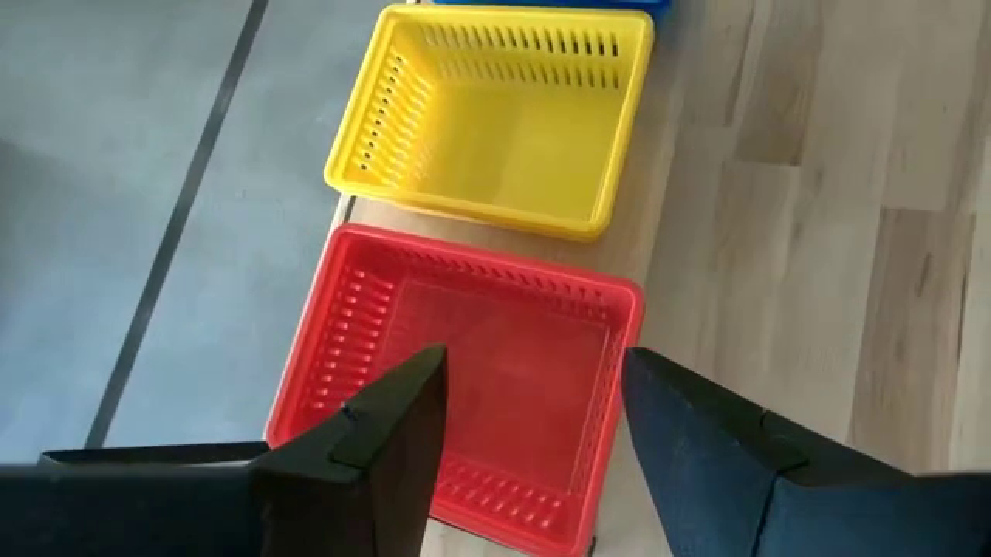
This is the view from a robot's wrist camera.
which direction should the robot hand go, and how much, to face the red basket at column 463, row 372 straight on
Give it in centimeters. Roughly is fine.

left 3 / down 10

